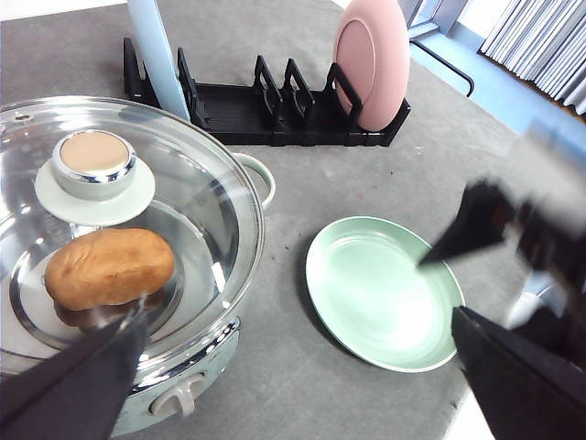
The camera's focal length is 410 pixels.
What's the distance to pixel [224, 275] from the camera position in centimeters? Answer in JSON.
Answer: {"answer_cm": 32.6}
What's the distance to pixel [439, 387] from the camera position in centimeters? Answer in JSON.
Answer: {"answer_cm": 45.6}
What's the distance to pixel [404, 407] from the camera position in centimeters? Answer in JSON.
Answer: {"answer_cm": 43.0}
